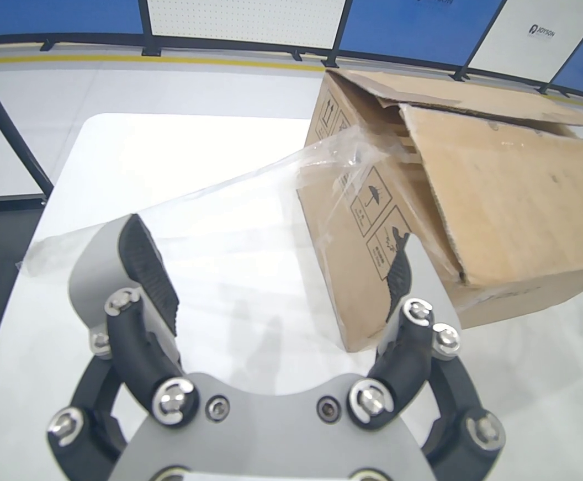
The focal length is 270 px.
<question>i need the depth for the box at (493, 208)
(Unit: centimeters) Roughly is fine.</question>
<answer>About 16 centimeters</answer>
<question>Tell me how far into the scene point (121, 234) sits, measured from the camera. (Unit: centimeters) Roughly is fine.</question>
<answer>About 9 centimeters</answer>
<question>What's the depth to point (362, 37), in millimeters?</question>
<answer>About 2069 millimeters</answer>
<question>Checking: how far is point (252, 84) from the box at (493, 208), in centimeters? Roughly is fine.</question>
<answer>About 201 centimeters</answer>
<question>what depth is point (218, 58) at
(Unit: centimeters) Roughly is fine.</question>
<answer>About 192 centimeters</answer>
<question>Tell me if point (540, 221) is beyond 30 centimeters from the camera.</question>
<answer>No</answer>
